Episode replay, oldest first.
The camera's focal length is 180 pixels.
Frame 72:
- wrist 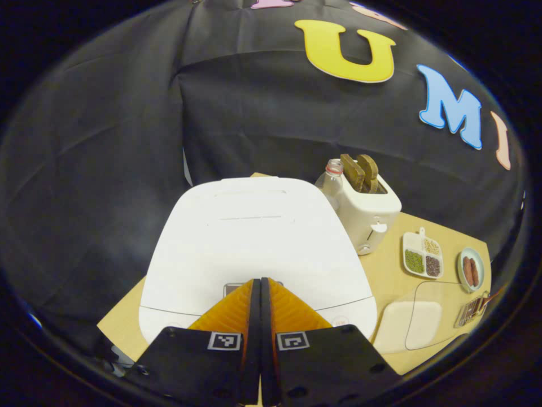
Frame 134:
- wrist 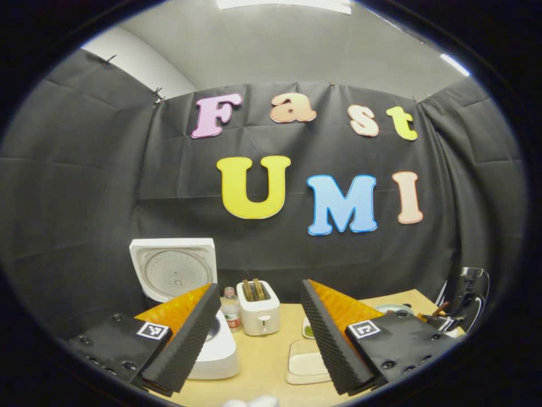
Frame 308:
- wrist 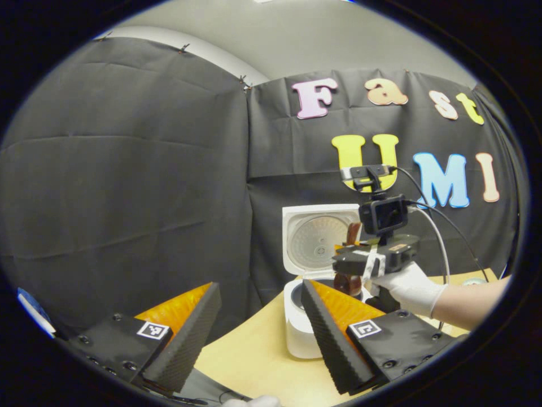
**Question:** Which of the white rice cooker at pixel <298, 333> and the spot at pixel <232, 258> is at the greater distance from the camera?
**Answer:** The spot at pixel <232, 258>.

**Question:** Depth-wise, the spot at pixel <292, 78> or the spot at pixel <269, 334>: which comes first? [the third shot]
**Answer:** The spot at pixel <269, 334>.

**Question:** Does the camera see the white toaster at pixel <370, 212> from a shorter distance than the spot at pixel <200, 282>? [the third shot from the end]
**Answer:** No.

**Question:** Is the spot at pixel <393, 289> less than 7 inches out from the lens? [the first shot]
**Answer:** No.

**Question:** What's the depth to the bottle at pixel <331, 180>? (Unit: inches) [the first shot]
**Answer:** About 14.6 inches.

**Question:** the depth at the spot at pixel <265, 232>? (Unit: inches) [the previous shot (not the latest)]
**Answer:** About 33.2 inches.

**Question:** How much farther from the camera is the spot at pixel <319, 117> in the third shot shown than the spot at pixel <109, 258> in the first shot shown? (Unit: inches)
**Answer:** 16.7 inches.

